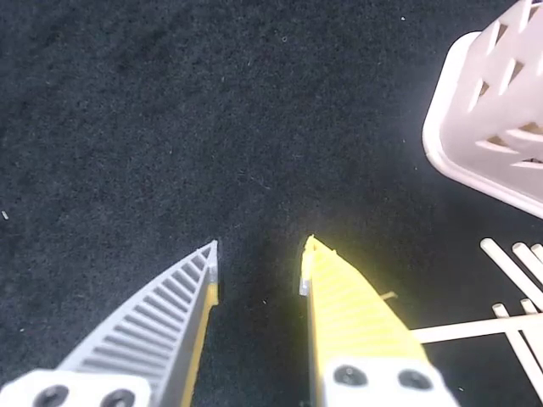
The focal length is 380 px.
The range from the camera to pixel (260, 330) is 152mm.
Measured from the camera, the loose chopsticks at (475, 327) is 164mm away.
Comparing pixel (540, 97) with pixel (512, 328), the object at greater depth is pixel (512, 328).
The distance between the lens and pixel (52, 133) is 149mm.
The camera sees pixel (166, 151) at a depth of 154mm.
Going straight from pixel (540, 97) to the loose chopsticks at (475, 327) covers 98mm.
